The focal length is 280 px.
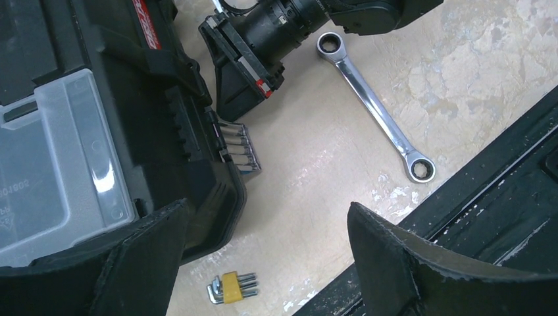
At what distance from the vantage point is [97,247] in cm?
8.3

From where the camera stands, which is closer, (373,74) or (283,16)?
(283,16)

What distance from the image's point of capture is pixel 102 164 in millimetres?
163

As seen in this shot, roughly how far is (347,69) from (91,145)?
30.2 cm

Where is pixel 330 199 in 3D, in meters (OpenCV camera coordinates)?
(0.058, 0.048, 0.350)

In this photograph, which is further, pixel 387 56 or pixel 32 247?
pixel 387 56

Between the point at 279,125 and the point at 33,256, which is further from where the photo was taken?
the point at 279,125

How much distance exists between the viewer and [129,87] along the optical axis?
7.55 inches

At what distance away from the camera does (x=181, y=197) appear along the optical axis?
18.4cm

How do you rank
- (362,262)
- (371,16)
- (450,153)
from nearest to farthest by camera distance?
(362,262), (371,16), (450,153)

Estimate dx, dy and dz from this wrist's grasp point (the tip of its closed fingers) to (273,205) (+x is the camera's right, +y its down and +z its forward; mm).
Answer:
(-5, 32, 207)

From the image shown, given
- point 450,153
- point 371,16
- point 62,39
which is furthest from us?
point 450,153

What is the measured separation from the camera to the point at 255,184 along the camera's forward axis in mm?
361

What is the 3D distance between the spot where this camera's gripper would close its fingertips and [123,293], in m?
0.077

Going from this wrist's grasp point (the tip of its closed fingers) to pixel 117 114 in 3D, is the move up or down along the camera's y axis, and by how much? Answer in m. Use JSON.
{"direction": "up", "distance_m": 0.052}

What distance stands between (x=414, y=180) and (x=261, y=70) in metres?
0.218

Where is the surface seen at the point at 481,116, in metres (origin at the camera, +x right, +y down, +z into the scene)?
(0.248, -0.055, 0.349)

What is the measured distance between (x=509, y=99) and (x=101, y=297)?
44.5 centimetres

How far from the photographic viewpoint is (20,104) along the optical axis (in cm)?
17.4

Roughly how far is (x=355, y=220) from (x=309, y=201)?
219 millimetres

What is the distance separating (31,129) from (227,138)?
178mm

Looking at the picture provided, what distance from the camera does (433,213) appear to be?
337 millimetres

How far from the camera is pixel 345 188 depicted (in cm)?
35.0

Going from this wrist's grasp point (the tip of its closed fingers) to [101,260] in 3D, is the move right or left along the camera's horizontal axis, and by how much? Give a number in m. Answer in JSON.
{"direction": "left", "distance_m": 0.041}

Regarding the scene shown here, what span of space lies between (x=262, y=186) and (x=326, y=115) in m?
0.122

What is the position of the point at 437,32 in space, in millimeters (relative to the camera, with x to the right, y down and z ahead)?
(204, -169, 370)

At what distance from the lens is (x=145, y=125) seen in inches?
7.54
